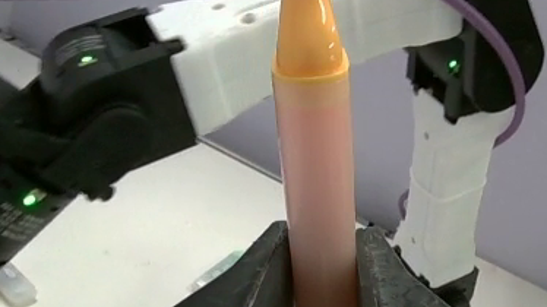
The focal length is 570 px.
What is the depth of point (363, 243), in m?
0.127
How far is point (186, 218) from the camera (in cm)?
69.2
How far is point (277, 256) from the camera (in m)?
0.120
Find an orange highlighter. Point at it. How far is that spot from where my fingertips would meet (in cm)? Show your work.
Where the fingertips would meet: at (326, 235), depth ≈ 14.9 cm
Orange highlighter: at (310, 62), depth ≈ 9.5 cm
Forward = object depth − fingertip depth = 9.5 − 14.9 = -5.4 cm
Right of the fingertips ≈ -0.1 cm
Down from the fingertips ≈ -3.5 cm
Straight-line distance = √(forward² + right² + down²) = √((-5.4)² + (-0.1)² + (-3.5)²) = 6.4 cm
